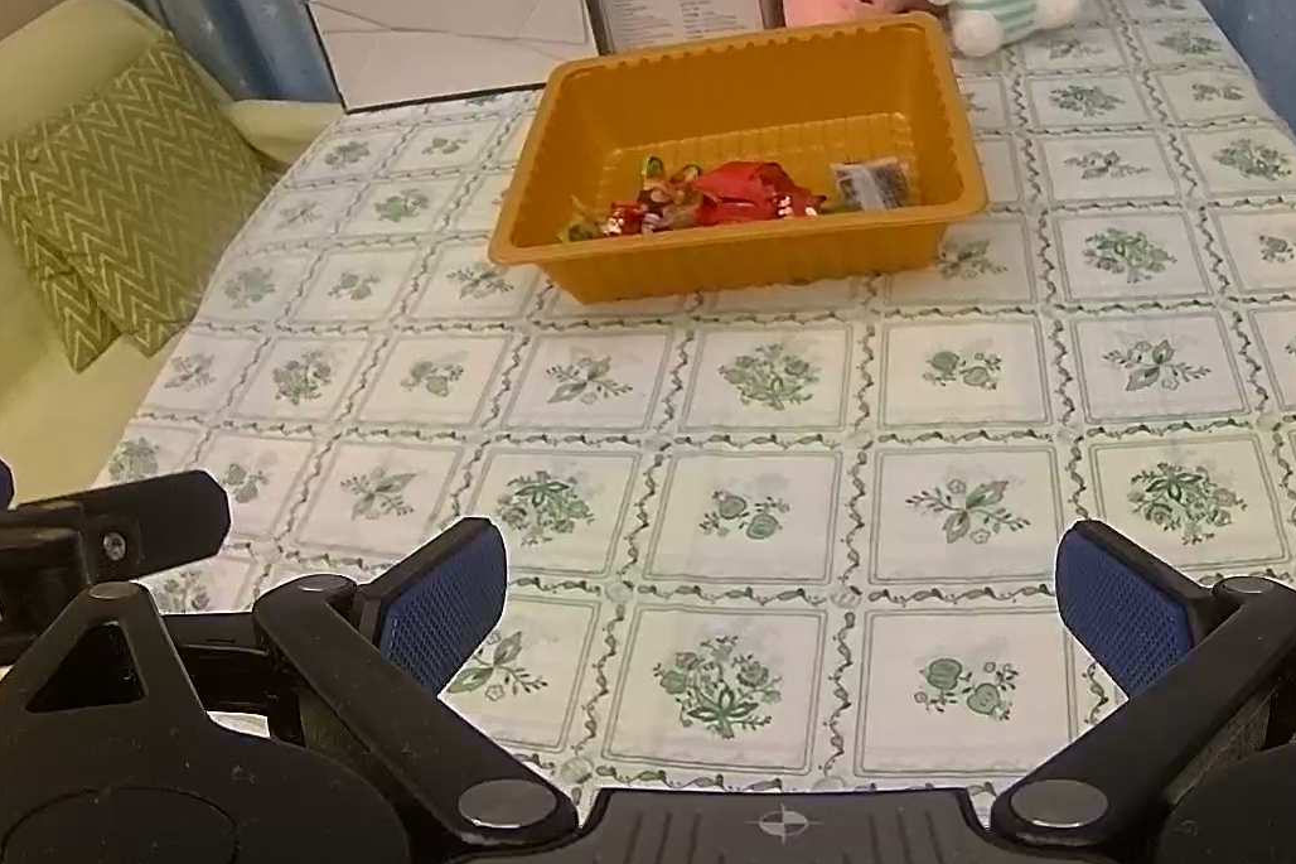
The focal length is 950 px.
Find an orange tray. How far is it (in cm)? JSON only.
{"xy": [808, 96], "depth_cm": 64.4}
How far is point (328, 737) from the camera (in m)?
0.068
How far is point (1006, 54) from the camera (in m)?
0.713
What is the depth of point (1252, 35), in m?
0.897
